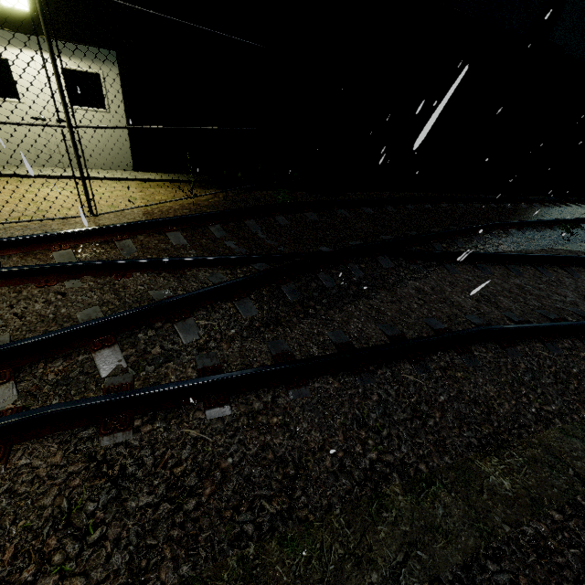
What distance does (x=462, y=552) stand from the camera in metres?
2.07

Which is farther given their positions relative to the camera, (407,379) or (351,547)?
(407,379)

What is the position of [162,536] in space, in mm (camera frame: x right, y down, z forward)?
(-818, 1531, 1838)

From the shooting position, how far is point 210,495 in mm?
2037

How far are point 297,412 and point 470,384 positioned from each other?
2015 millimetres

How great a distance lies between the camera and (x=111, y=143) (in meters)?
7.22

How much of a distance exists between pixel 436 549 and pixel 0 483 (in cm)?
294

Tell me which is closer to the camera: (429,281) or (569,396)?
(569,396)

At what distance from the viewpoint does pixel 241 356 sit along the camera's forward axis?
9.90ft

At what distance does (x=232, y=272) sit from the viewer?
4.14m

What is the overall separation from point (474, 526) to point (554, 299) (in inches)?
185

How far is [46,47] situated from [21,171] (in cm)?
257

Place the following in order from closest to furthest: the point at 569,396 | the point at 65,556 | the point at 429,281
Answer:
the point at 65,556, the point at 569,396, the point at 429,281

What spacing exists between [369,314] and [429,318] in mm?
876

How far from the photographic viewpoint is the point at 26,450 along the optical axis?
2.02 m

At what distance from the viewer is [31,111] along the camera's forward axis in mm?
6344

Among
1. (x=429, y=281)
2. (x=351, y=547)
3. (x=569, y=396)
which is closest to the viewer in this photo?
(x=351, y=547)

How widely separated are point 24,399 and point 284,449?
2.08m

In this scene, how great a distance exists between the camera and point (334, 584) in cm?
184

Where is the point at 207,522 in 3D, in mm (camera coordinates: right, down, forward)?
(-564, 1517, 1931)

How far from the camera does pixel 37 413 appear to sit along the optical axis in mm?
2037

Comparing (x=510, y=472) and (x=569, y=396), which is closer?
(x=510, y=472)

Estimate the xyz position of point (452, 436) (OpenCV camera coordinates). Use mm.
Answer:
(1491, 1346, 2734)
